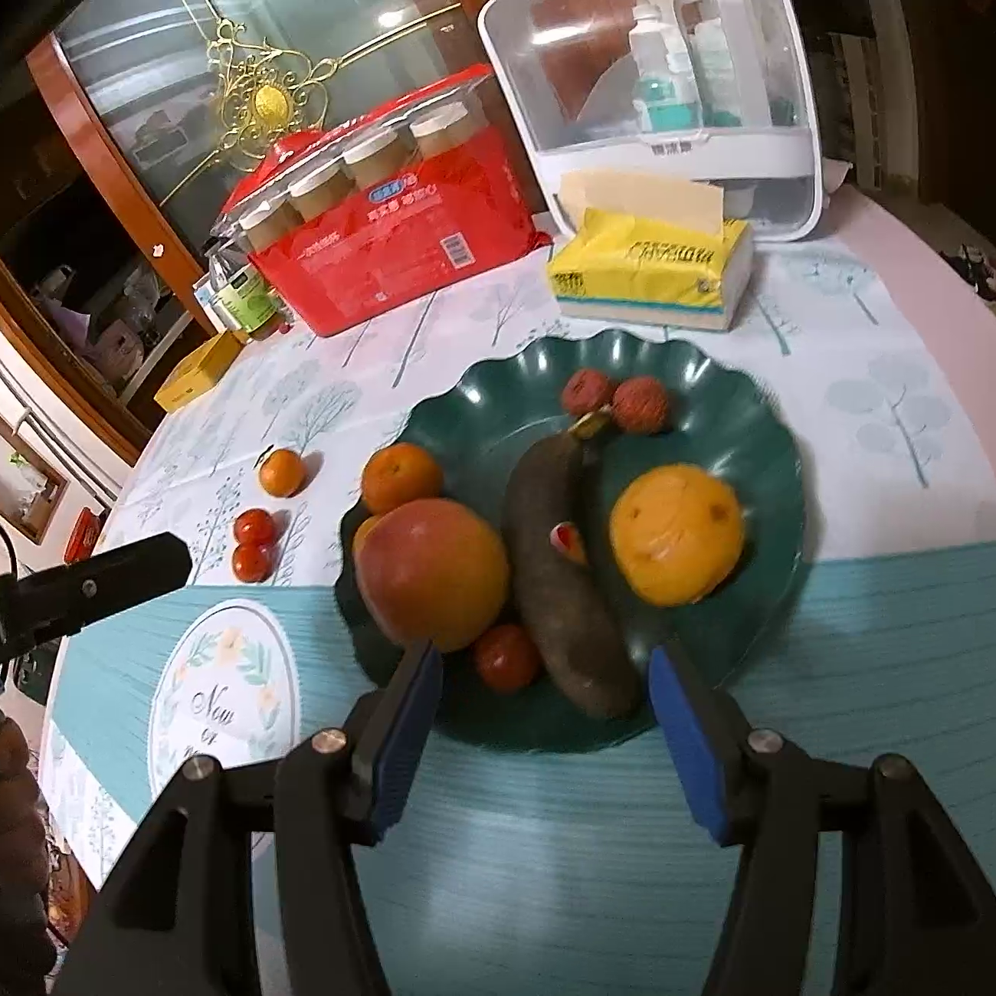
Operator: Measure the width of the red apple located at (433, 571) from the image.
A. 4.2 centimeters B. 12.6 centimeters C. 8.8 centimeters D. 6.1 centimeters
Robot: D
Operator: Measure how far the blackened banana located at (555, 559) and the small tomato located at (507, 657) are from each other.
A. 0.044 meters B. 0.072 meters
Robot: A
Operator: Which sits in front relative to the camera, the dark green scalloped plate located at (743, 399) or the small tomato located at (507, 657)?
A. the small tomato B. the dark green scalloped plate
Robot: A
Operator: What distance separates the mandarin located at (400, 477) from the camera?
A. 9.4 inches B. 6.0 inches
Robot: A
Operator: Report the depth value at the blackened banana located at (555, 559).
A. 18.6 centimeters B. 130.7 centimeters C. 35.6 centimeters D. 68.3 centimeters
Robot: A
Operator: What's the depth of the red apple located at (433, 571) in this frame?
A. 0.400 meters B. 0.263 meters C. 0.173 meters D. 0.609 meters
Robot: C
